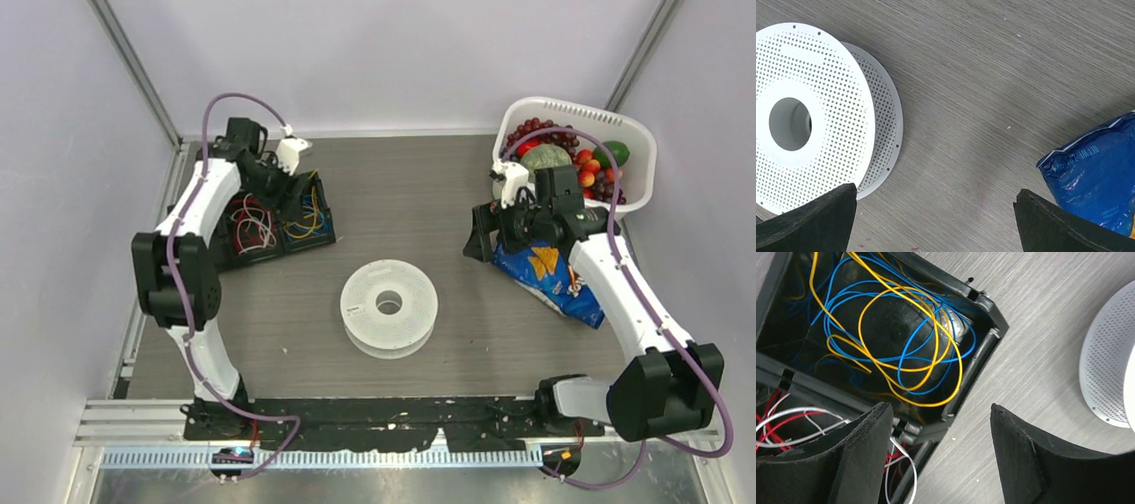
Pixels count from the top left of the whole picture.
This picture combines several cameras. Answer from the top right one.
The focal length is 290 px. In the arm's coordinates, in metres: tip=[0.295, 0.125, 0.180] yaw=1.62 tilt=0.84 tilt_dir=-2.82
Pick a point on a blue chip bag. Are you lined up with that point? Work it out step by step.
Blue chip bag: at (1111, 176)
Where the gripper would land, going straight down: (980, 165)
Offset right in the picture ≈ 0.114 m
Offset up in the picture ≈ -0.002 m
Picture right, in the arm's axes = (cos(yaw), sin(yaw)) = (cos(1.62), sin(1.62)) = (-0.049, 0.999)
Picture up, in the arm's axes = (-sin(yaw), cos(yaw)) = (-0.999, -0.049)
Move = offset right · picture right + offset up · picture up = 0.114 · (-0.049, 0.999) + (-0.002) · (-0.999, -0.049) = (-0.004, 0.114) m
Target = tip + move = (0.295, 0.125) + (-0.004, 0.114) = (0.291, 0.239) m
Distance to move = √((-0.004)² + 0.114²) = 0.114 m
Lined up (within 0.02 m)? 0.114 ≥ 0.02, so no
